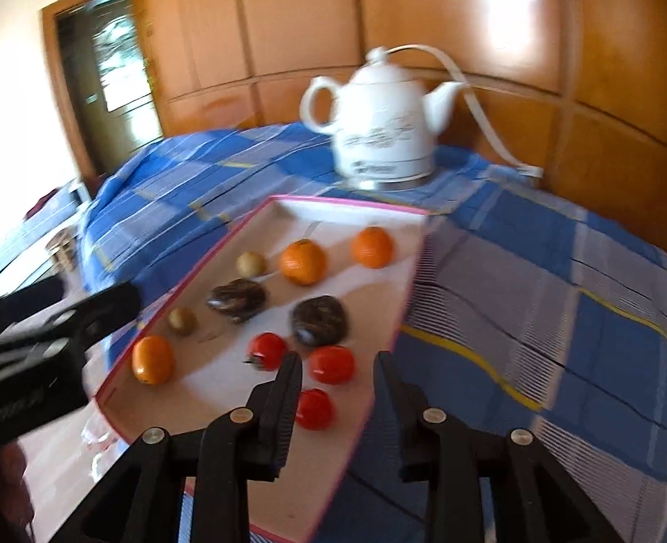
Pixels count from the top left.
- true distance the spot at pixel [450, 197] to the spot at pixel [491, 167]: 16.3 cm
- lens-to-spot at pixel [491, 167] distance: 43.6 cm
- farther item, the spot at pixel [346, 446] vs the spot at pixel [425, 176]: The spot at pixel [425, 176]
- depth of the spot at pixel [450, 197]: 36.1 cm
